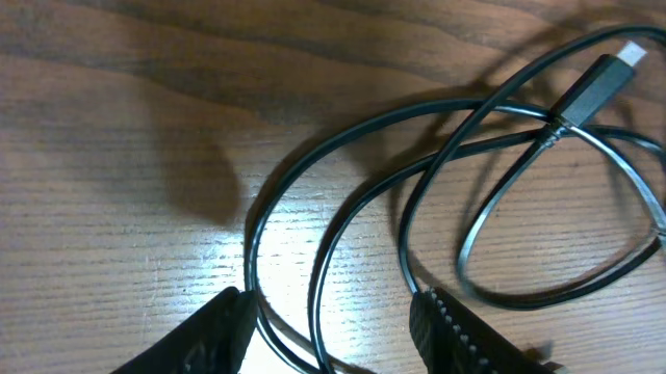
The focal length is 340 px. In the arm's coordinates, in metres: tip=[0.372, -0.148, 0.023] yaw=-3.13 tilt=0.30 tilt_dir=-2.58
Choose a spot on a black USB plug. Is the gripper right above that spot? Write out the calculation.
Black USB plug: at (609, 74)
Spot straight below the gripper: (311, 254)
Offset right in the image ~ 0.109 m
Offset up in the image ~ 0.065 m
Image right, in the arm's axes = (cos(yaw), sin(yaw)) = (cos(-3.13), sin(-3.13)) = (-1.000, -0.012)
Image up, in the arm's axes = (-sin(yaw), cos(yaw)) = (0.012, -1.000)
Move = offset right * image right + offset up * image up = 0.109 * (-1.000, -0.012) + 0.065 * (0.012, -1.000) = (-0.108, -0.066) m
Goal = tip + move = (0.372, -0.148) + (-0.108, -0.066) = (0.264, -0.214) m
Distance to move = sqrt((-0.108)**2 + (-0.066)**2) = 0.127 m
Lined up (within 0.02 m)? 0.127 >= 0.02, so no
